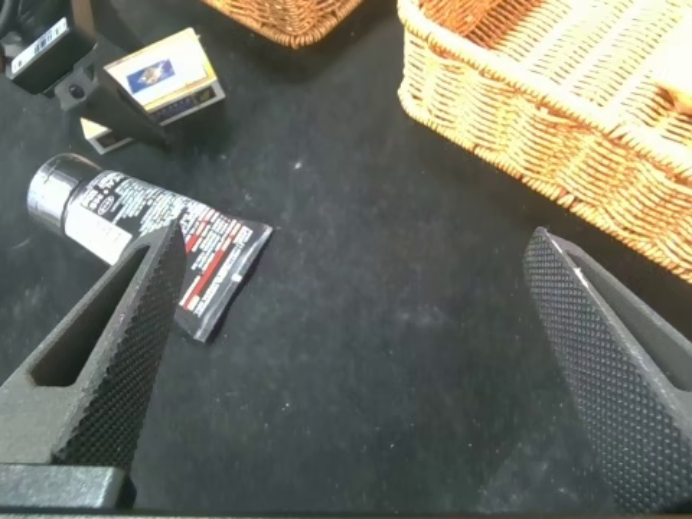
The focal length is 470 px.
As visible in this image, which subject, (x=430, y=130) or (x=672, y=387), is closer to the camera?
(x=672, y=387)

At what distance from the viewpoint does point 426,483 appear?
0.212 m

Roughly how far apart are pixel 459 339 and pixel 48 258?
0.254 metres

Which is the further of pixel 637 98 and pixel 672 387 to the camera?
pixel 637 98

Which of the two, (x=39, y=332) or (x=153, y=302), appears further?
(x=39, y=332)

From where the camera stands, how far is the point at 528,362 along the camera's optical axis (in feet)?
0.754

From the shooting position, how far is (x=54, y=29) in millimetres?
234

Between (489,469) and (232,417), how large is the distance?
0.408 ft

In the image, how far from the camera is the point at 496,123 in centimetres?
25.5

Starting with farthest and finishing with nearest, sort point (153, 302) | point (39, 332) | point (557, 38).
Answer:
point (557, 38) > point (39, 332) > point (153, 302)

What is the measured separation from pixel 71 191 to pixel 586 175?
27.2cm

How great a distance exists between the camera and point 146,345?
9.6 cm

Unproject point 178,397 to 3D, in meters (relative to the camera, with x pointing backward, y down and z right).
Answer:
(-0.241, 0.073, -0.089)

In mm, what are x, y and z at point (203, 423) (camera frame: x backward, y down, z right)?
(-234, 84, -73)

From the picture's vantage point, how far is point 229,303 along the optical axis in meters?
0.261

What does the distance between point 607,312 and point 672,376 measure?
0.016 meters

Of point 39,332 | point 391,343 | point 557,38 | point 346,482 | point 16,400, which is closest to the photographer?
point 16,400

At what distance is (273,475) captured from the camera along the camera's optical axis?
220mm

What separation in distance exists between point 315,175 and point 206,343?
120 mm

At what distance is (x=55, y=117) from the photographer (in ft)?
1.109

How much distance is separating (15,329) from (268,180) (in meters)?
0.177

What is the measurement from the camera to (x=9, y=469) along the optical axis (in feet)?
0.204

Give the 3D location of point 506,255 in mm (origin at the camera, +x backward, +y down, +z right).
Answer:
(-255, -2, 86)
